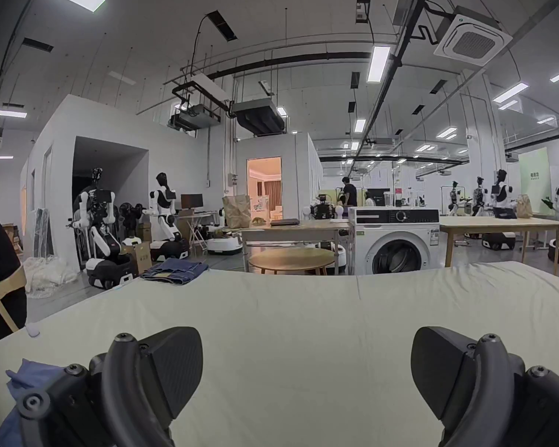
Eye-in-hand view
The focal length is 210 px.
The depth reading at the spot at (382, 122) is 798 centimeters.
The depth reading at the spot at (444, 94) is 523 centimeters.
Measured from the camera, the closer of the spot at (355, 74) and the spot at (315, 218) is the spot at (315, 218).
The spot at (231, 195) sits 639 centimeters from the camera.
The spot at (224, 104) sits 548 centimeters from the camera.
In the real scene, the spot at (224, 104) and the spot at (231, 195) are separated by 277 centimeters, point to point.
